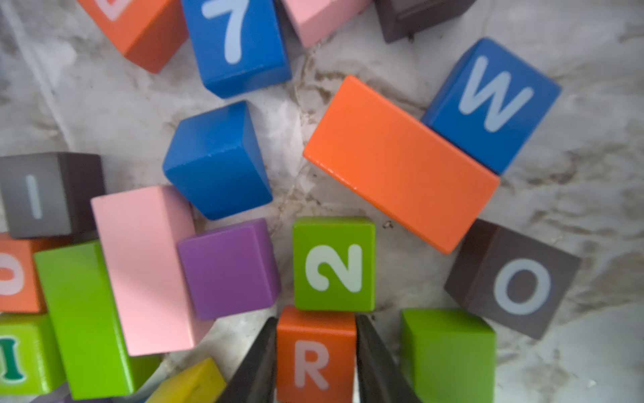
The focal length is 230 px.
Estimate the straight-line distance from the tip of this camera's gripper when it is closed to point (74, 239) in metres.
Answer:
0.113

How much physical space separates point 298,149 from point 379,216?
4.1 cm

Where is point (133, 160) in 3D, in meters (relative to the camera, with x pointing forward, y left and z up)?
(0.097, 0.078, 0.016)

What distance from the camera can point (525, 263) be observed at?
7.5 centimetres

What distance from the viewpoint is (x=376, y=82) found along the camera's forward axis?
8.6 centimetres

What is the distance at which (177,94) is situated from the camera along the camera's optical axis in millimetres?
93

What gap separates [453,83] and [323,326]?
0.089m

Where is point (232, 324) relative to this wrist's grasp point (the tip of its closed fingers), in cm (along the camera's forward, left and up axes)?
(0.5, 3.8, -0.1)

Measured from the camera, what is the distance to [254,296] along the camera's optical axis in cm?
8.3

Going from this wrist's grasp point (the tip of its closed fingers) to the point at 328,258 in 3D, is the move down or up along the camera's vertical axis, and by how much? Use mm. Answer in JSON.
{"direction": "up", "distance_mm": 32}

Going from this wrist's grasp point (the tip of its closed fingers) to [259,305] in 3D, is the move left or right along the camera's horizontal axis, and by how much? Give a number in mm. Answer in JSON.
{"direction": "left", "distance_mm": 22}

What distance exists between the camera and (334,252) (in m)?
0.079

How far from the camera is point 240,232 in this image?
81 mm

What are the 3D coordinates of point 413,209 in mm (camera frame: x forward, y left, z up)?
(76, -32, -3)

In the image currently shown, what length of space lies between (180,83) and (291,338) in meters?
0.103

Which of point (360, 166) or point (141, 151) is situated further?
point (141, 151)

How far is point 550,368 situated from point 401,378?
80mm

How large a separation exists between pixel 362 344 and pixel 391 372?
14 millimetres

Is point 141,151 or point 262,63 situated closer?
point 262,63

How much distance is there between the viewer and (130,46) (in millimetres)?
78

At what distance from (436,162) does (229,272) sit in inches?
3.14

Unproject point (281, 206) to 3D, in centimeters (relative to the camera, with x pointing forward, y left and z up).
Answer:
(9.4, 1.5, -0.2)

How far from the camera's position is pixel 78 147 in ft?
0.321

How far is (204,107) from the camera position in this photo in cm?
9.2
